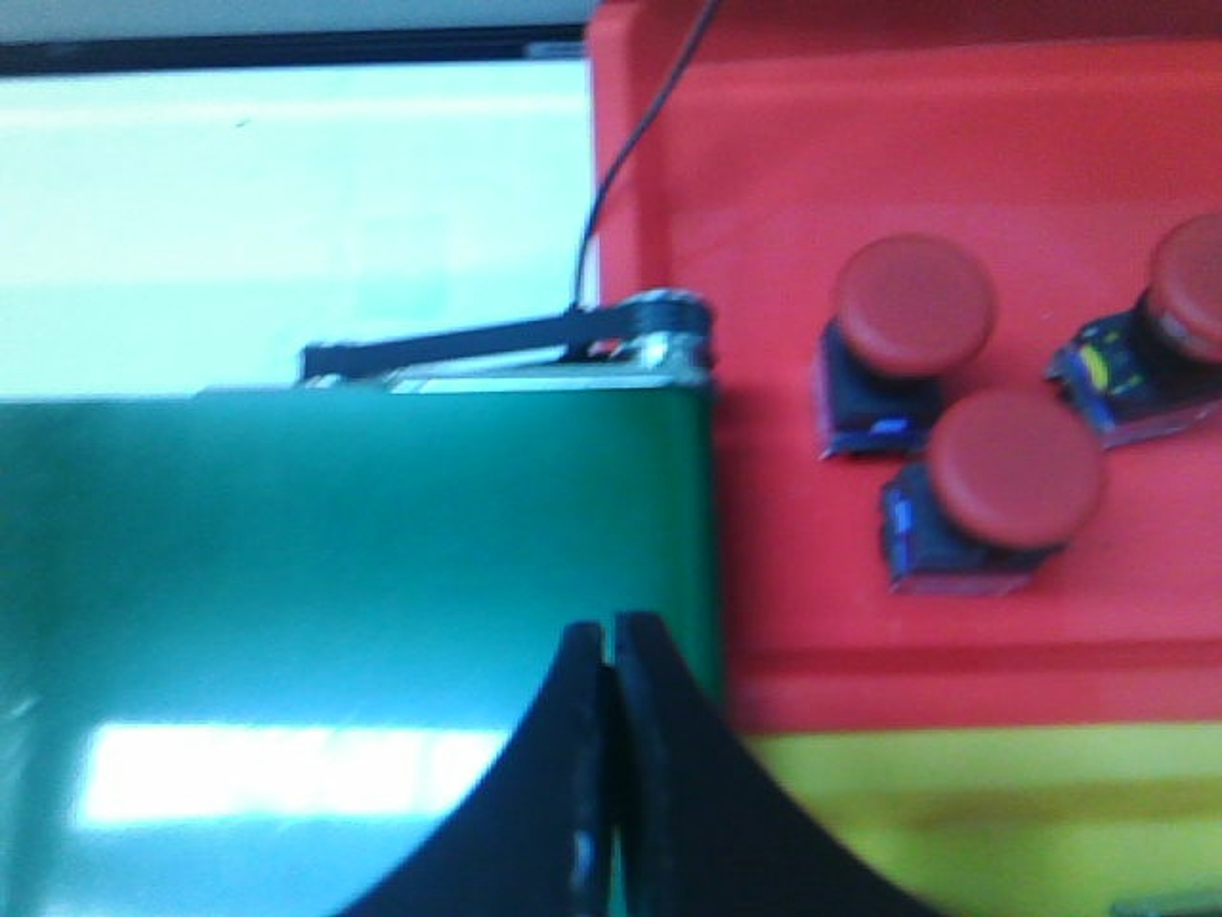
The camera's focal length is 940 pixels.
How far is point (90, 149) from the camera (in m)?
0.35
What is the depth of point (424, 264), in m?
0.33
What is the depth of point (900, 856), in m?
0.25
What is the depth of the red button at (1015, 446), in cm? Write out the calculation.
True size ~ 3.6 cm
Edge pixels: (1015, 390), (1015, 549)
Size in the image = 549 - 390 = 159 px
Distance = focal length * true size / size in the image = 940 * 3.6 / 159 = 21.3 cm
